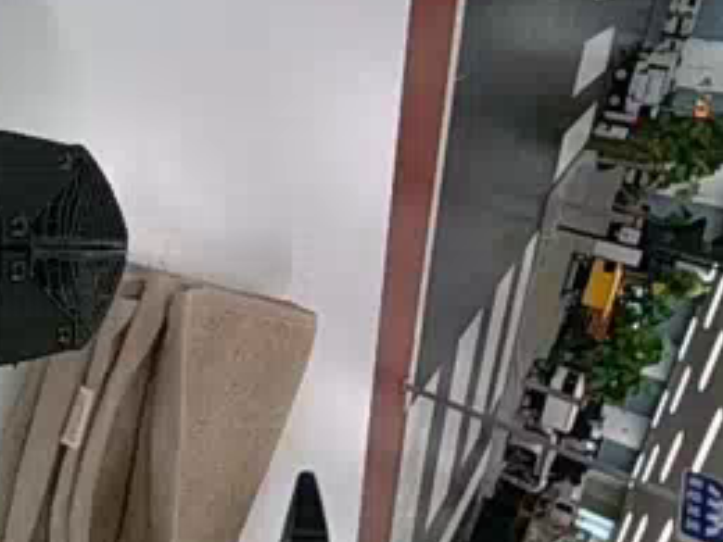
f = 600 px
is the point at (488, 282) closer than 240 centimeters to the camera No
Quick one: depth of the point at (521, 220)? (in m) I'd estimate 5.565 meters.
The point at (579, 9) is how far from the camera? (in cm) About 525.2 centimeters.
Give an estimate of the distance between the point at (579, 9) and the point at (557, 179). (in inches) The distance is about 73.8 inches.
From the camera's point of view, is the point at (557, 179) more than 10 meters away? No
